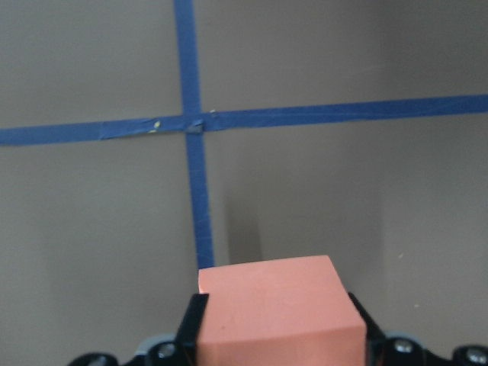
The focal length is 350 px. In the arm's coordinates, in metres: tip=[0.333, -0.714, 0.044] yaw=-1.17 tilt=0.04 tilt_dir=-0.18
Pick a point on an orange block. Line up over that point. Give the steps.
Orange block: at (280, 312)
Where the gripper would land: (271, 311)
Offset right in the image ≈ 0.000 m
Offset up in the image ≈ 0.011 m
Image right, in the arm's axes = (cos(yaw), sin(yaw)) = (cos(-1.17), sin(-1.17)) = (0.390, -0.921)
Image up, in the arm's axes = (-sin(yaw), cos(yaw)) = (0.921, 0.390)
Move = offset right · image right + offset up · image up = 0.000 · (0.390, -0.921) + 0.011 · (0.921, 0.390) = (0.010, 0.004) m
Goal = tip + move = (0.333, -0.714) + (0.010, 0.004) = (0.343, -0.710) m
Distance to move = √(0.010² + 0.004²) = 0.011 m
Lined up before moving (within 0.02 m)? 0.011 < 0.02, so yes
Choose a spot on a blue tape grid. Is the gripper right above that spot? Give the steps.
Blue tape grid: at (194, 122)
Where the gripper would land: (271, 311)
Offset right in the image ≈ -0.038 m
Offset up in the image ≈ 0.090 m
Image right, in the arm's axes = (cos(yaw), sin(yaw)) = (cos(-1.17), sin(-1.17)) = (0.390, -0.921)
Image up, in the arm's axes = (-sin(yaw), cos(yaw)) = (0.921, 0.390)
Move = offset right · image right + offset up · image up = -0.038 · (0.390, -0.921) + 0.090 · (0.921, 0.390) = (0.068, 0.070) m
Goal = tip + move = (0.333, -0.714) + (0.068, 0.070) = (0.401, -0.644) m
Distance to move = √(0.068² + 0.070²) = 0.098 m
Lined up (within 0.02 m)? 0.098 ≥ 0.02, so no
